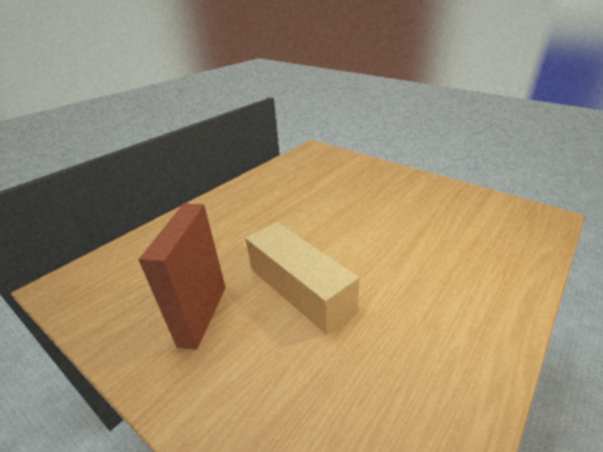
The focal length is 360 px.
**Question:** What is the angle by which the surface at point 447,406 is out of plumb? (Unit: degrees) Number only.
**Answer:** 90

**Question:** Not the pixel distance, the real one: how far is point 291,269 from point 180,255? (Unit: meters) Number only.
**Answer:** 0.175

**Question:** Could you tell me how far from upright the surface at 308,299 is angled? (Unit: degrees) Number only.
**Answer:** 0

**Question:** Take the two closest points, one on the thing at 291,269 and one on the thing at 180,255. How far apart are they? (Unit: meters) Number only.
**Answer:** 0.062

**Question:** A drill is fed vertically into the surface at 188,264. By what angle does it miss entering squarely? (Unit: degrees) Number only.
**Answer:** 90

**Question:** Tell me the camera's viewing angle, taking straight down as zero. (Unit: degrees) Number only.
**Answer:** 55

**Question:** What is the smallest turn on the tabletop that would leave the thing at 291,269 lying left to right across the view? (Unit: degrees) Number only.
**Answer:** 50

